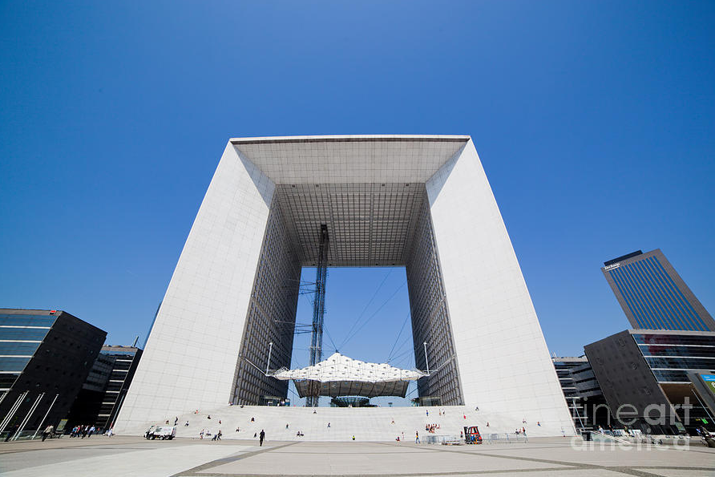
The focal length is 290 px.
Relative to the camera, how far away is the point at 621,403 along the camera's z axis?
6956 cm

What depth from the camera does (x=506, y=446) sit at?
62.6 feet

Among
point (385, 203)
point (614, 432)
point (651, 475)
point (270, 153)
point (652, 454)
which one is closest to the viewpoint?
point (651, 475)

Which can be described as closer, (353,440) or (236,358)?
(353,440)

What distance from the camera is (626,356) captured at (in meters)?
69.3

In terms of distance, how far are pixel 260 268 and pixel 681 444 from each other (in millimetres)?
46438

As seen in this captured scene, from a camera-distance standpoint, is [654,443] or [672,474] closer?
[672,474]

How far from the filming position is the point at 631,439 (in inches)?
952

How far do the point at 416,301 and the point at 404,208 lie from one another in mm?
23152

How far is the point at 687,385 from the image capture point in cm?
6100

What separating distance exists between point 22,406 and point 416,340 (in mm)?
77977

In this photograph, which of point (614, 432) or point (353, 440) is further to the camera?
point (614, 432)

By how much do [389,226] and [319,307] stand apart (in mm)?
22961

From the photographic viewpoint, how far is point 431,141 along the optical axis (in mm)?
48737

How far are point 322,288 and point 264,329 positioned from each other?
16364 mm

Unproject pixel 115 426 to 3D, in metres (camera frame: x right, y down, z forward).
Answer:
(-24.83, 19.22, 30.11)

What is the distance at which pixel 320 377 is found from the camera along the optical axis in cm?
4418

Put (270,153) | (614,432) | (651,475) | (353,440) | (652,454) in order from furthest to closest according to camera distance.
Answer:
(270,153) → (614,432) → (353,440) → (652,454) → (651,475)

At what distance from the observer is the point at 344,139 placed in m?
47.8

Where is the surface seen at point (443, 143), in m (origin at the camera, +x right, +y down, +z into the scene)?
(14.49, -16.12, 49.21)

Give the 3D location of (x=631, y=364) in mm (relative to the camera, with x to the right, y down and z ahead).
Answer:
(63649, 29165, 68154)

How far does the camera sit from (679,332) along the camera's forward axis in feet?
220

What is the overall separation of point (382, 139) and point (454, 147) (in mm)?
12504
